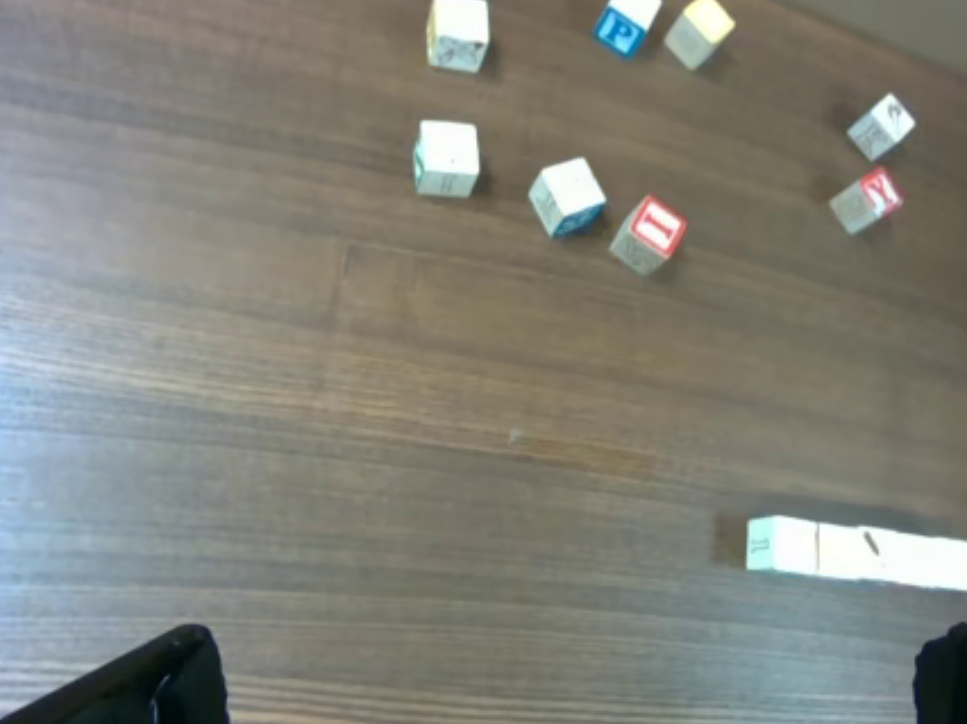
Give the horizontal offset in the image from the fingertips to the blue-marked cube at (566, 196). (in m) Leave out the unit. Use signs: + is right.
-0.013
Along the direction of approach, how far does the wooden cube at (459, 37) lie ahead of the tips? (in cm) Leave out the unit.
40.2
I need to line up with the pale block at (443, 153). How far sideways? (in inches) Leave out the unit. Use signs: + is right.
-3.1
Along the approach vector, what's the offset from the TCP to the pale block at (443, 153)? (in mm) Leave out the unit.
348
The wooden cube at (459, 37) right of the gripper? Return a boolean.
False
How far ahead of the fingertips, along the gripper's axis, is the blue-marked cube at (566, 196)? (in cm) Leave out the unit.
36.0
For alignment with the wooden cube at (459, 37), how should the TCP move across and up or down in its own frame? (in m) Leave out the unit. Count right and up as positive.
-0.075, 0.076
